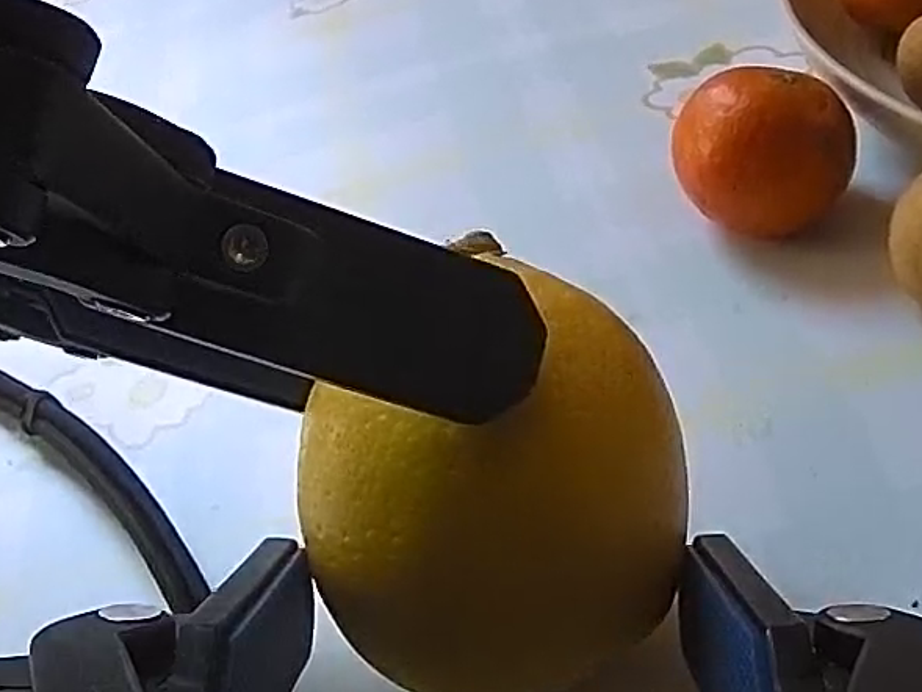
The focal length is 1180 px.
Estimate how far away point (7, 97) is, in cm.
8.6
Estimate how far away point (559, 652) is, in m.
0.126
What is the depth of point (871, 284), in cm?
22.9
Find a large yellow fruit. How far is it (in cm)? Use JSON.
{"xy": [484, 562], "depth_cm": 12.1}
